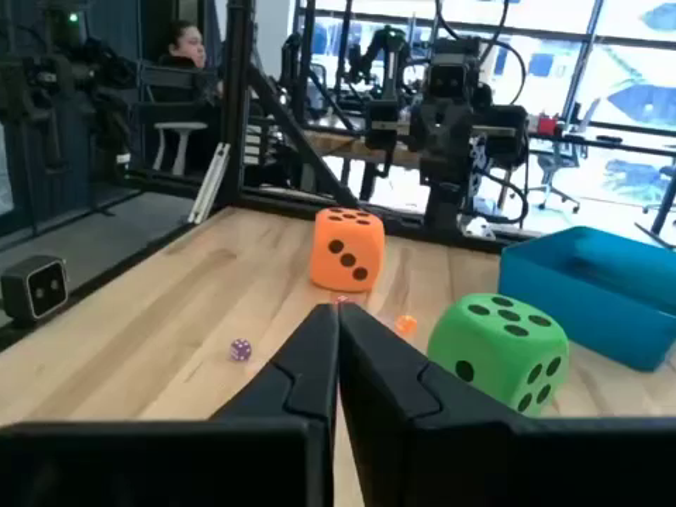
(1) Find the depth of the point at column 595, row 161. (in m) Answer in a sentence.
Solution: Measured from the camera, the point at column 595, row 161 is 4.285 m away.
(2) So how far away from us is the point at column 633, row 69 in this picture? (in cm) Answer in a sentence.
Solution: From the lens, the point at column 633, row 69 is about 425.2 cm away.
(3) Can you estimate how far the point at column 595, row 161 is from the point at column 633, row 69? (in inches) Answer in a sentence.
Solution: A string stretched from the point at column 633, row 69 to the point at column 595, row 161 would measure 34.1 in.
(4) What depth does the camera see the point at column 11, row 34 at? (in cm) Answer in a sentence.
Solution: From the viewpoint of this photo, the point at column 11, row 34 is 215.2 cm away.
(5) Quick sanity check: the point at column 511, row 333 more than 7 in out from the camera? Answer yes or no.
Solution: Yes
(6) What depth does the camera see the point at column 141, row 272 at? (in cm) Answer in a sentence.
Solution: Measured from the camera, the point at column 141, row 272 is 51.0 cm away.
